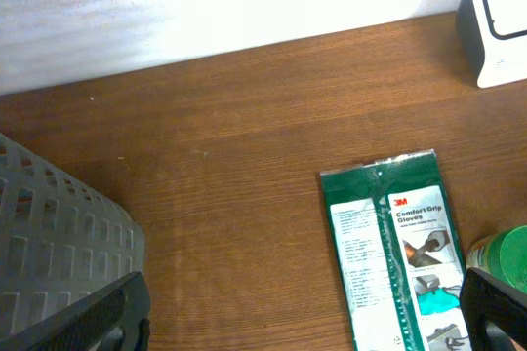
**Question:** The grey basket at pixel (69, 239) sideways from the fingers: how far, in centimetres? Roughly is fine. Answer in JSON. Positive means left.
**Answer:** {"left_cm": 19}

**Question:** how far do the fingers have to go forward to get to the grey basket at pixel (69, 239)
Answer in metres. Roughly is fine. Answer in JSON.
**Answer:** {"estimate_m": 0.14}

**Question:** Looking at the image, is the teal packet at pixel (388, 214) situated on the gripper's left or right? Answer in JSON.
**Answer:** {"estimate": "right"}

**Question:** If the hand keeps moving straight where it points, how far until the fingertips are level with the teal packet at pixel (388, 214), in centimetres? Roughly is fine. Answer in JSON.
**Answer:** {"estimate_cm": 24}

